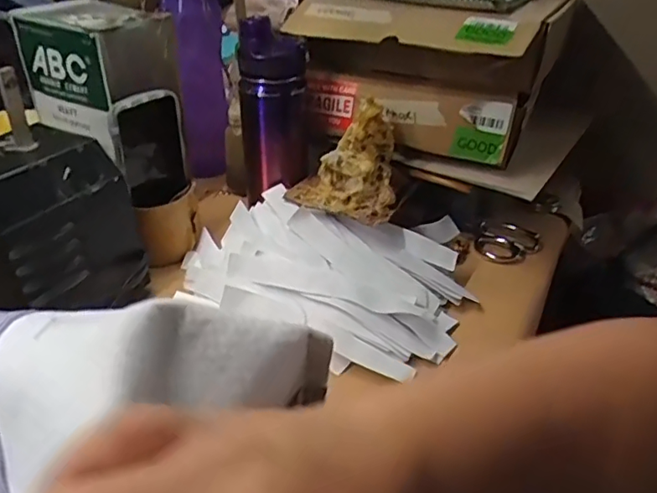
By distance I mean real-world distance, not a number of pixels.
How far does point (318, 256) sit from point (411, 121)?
176 millimetres

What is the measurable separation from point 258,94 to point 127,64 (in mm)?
143

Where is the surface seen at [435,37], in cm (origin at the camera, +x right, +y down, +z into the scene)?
(11.3, -22.1, 58.4)

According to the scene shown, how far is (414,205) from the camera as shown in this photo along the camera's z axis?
678mm

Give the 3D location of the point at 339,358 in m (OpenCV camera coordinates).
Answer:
(0.010, 0.095, 0.467)

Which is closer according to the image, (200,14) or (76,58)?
(76,58)

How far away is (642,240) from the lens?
0.739 meters

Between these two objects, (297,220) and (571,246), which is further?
(571,246)

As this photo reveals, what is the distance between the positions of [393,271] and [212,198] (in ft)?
1.034

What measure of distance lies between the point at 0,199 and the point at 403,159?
383 mm

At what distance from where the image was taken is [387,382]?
0.456m

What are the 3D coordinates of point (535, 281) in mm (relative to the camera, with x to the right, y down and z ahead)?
(221, 37, 591)

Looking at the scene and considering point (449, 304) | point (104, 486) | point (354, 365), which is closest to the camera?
point (104, 486)

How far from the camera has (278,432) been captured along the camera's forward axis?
5.99 inches

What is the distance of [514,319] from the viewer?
524 mm

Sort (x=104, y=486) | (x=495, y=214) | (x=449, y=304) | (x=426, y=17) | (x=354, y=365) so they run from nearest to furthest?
(x=104, y=486)
(x=354, y=365)
(x=449, y=304)
(x=426, y=17)
(x=495, y=214)

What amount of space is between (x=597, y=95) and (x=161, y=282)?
0.604 meters

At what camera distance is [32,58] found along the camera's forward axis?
60.2 cm

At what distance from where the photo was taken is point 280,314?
0.508 m

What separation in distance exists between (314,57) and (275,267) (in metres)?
0.299

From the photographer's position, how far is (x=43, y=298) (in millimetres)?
470

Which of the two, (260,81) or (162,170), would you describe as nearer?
(260,81)

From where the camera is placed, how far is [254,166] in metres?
0.627
